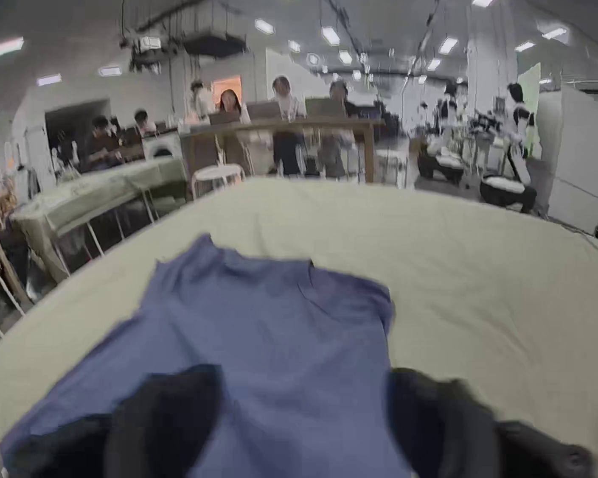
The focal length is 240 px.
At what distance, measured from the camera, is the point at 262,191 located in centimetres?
84.5

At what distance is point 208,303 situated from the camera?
0.328 metres

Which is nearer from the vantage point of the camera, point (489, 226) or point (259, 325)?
point (259, 325)

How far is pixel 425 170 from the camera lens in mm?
3079

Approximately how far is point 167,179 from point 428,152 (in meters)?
3.296

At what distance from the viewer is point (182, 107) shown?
19.312ft

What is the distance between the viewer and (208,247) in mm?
445

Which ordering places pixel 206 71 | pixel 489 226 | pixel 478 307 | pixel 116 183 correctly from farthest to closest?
pixel 206 71
pixel 116 183
pixel 489 226
pixel 478 307

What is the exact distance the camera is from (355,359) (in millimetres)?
226

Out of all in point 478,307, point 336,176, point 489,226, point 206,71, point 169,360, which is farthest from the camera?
point 206,71

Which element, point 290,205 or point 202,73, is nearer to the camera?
point 290,205

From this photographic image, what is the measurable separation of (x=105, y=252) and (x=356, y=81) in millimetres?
7979

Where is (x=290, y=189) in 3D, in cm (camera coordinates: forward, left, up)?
(85.4, 3.0, 17.8)

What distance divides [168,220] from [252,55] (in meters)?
6.940

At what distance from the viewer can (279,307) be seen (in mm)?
316

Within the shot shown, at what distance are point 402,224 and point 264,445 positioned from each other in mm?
545

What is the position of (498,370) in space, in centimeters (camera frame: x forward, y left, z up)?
(19.2, -23.9, -15.0)

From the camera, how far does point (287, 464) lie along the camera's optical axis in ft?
0.453

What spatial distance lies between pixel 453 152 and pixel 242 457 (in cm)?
429.7

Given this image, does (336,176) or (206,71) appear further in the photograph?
(206,71)

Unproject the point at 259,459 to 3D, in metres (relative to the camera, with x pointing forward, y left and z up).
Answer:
(0.143, 0.035, -0.183)

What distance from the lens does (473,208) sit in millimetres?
704

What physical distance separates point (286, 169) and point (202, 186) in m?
1.266
